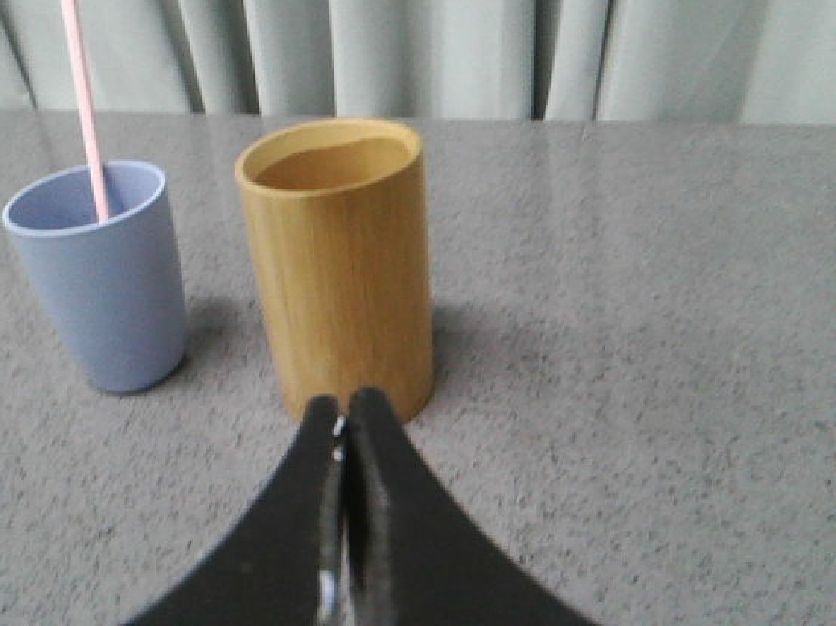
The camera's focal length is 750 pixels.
- Because of the blue cup, which side of the frame is the risky lane, left or right?
- Left
- Turned upside down by a half turn, would the image show the blue cup in its left half?
- No
